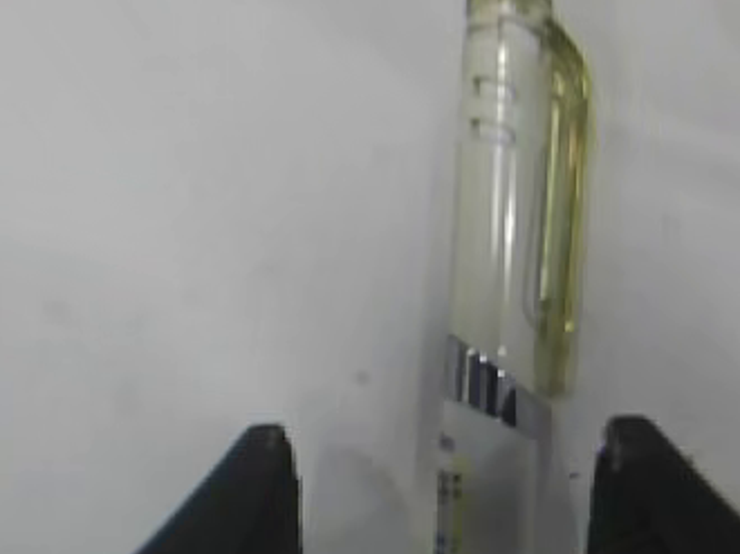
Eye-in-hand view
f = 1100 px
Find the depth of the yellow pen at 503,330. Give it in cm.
12.7

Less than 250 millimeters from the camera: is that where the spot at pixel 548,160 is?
yes

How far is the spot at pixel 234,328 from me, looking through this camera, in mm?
139

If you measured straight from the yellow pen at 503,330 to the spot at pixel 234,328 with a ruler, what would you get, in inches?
1.4

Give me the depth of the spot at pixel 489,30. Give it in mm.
129

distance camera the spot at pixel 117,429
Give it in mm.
141

